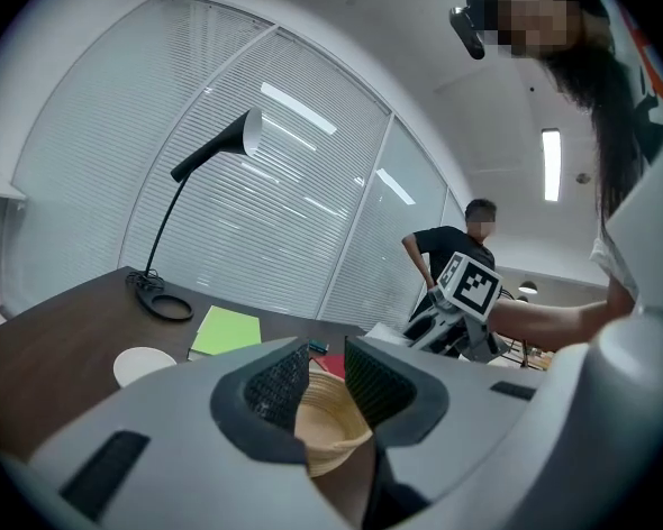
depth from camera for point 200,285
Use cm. roughly 62.0 centimeters
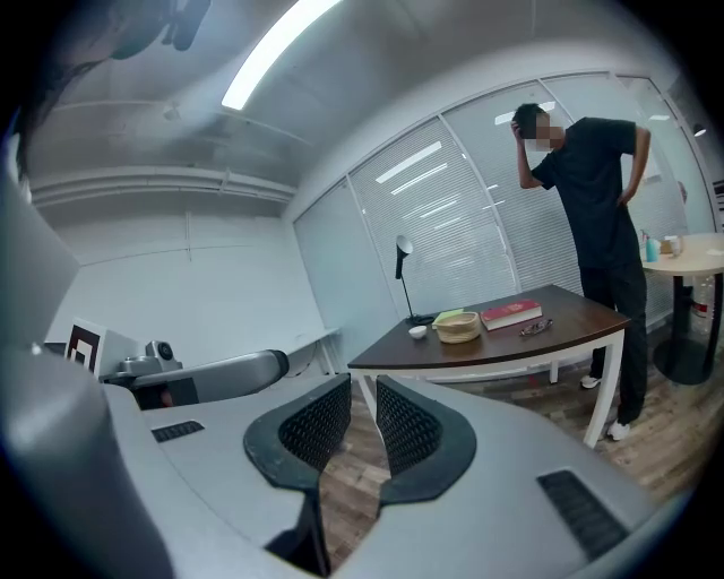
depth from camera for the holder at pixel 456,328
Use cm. roughly 65.2 centimeters
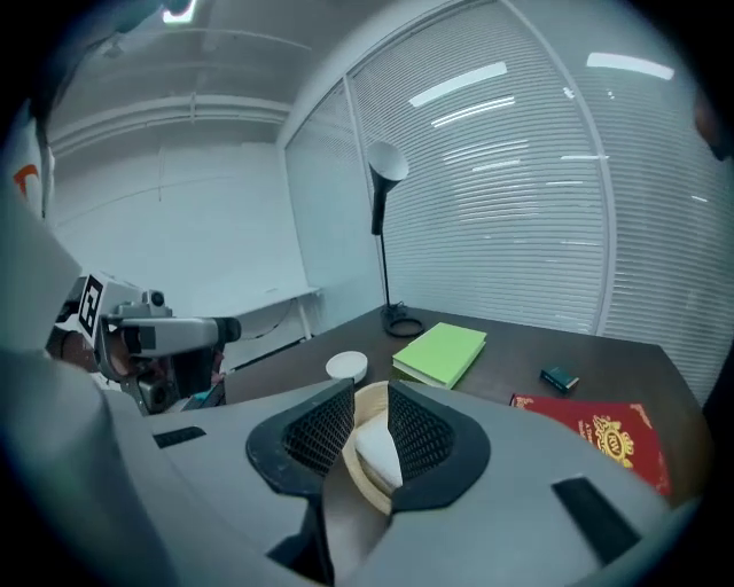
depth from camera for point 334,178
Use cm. roughly 106.6 centimeters
